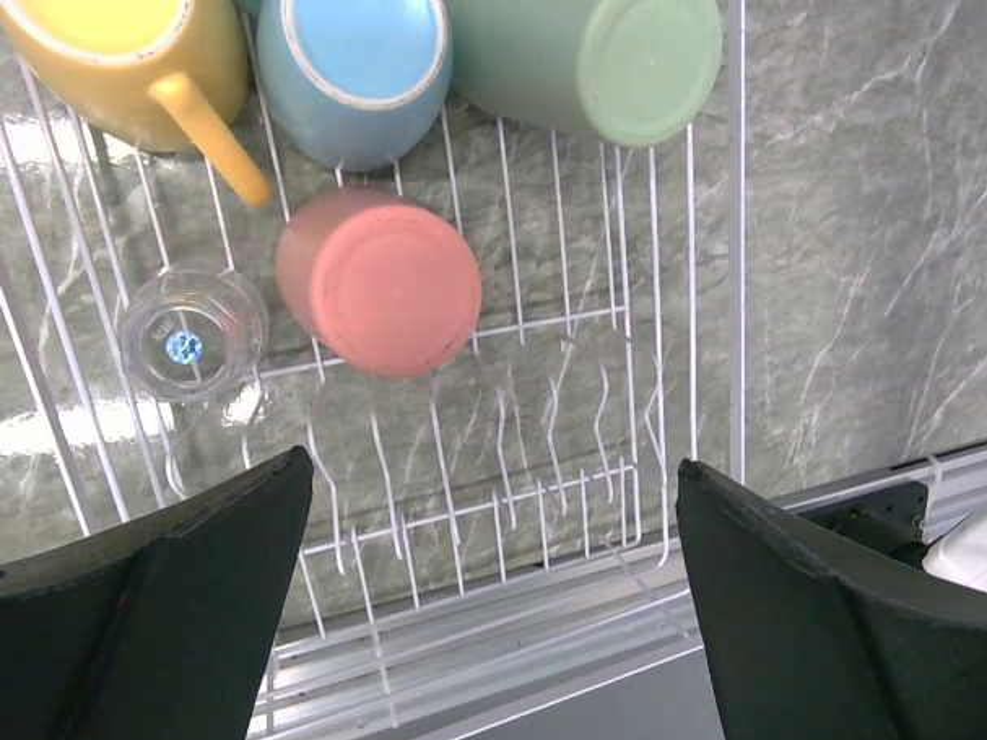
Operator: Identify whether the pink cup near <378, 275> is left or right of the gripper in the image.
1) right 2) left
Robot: 2) left
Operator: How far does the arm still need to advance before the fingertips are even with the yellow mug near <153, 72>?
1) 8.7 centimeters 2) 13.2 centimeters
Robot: 2) 13.2 centimeters
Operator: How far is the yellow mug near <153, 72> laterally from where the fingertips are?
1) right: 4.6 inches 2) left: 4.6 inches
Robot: 2) left: 4.6 inches
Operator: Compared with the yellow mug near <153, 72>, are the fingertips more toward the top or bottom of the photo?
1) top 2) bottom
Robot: 2) bottom
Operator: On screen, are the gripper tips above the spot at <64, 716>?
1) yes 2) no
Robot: 1) yes
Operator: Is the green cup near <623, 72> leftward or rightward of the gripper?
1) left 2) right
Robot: 2) right
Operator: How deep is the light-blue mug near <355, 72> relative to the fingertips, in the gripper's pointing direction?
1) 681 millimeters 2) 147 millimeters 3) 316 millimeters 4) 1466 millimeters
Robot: 2) 147 millimeters
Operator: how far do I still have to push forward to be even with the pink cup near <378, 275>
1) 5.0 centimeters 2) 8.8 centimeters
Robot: 2) 8.8 centimeters
